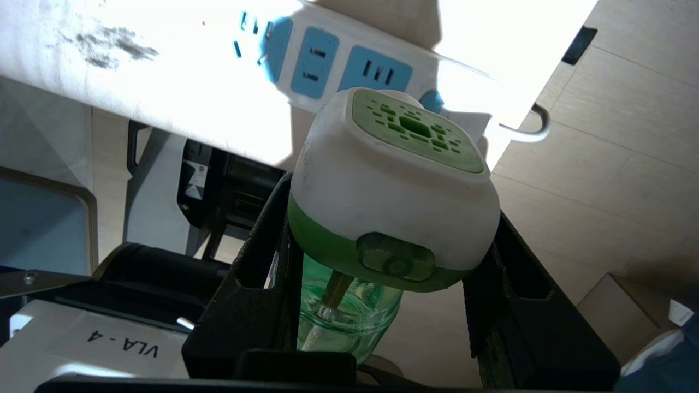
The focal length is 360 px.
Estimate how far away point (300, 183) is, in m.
0.09
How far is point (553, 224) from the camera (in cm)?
123.2
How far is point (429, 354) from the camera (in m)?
1.62
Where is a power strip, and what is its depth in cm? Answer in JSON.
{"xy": [319, 53], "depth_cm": 21.2}
